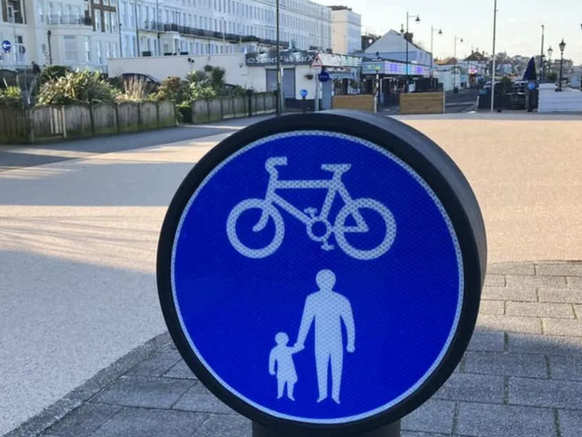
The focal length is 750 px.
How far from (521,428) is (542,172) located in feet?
35.2

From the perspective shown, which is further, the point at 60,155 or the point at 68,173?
the point at 60,155

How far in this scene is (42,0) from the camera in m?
64.1

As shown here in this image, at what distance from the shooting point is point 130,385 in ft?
13.4

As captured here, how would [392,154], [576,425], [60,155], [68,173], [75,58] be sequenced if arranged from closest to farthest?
[392,154] < [576,425] < [68,173] < [60,155] < [75,58]

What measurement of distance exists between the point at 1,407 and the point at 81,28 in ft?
220

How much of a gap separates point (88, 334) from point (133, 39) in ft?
250

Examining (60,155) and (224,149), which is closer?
(224,149)

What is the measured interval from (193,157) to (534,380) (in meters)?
14.0

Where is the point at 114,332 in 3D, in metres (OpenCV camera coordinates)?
(-1.22, 0.79, 5.11)

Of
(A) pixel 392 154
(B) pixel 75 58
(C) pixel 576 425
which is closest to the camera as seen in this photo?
(A) pixel 392 154

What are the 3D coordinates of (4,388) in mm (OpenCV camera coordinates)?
(-1613, 956, 4162)

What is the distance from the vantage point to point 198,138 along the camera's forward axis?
78.7 feet

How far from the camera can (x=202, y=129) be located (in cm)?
2854

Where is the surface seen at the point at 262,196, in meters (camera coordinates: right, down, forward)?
(-0.07, -0.06, 1.91)

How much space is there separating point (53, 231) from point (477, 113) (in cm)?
3240

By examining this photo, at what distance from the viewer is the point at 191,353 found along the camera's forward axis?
2028 mm

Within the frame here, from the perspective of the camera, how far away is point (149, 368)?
4318mm

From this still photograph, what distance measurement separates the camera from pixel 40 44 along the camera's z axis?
64087 mm

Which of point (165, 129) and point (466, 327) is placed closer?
point (466, 327)

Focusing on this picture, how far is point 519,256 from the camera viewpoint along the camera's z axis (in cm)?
708

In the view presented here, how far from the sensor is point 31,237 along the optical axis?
337 inches

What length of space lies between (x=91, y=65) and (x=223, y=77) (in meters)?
26.8
